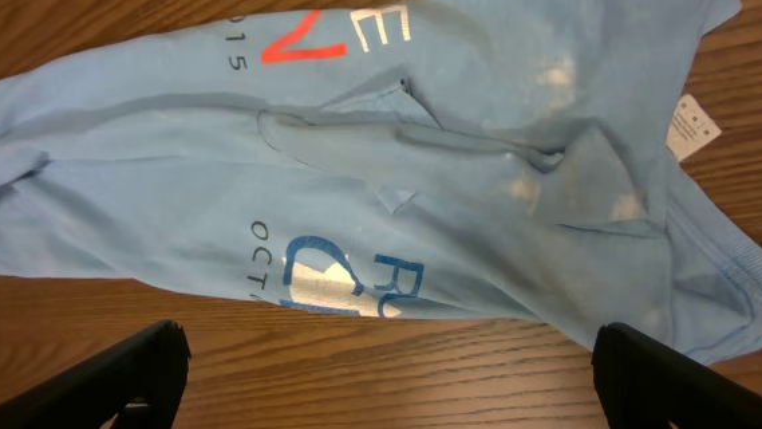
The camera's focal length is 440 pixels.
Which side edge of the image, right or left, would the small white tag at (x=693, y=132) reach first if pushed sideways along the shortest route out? right
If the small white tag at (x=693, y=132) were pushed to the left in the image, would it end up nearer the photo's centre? yes
